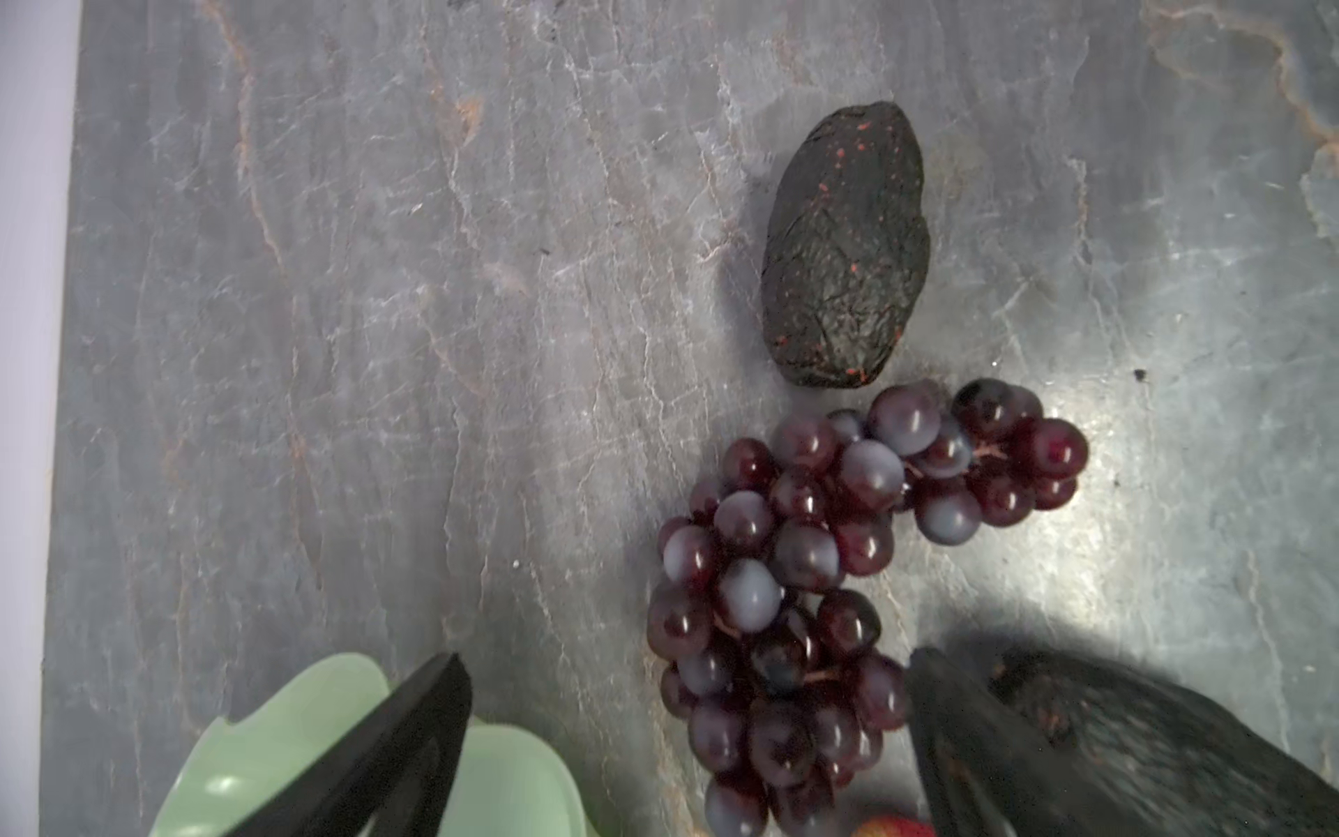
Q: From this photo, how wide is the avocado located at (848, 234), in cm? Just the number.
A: 4.7
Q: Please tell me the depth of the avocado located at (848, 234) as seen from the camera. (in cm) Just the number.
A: 13.5
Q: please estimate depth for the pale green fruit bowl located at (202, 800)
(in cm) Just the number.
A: 18.0
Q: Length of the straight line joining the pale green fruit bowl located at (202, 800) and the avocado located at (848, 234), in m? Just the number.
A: 0.301
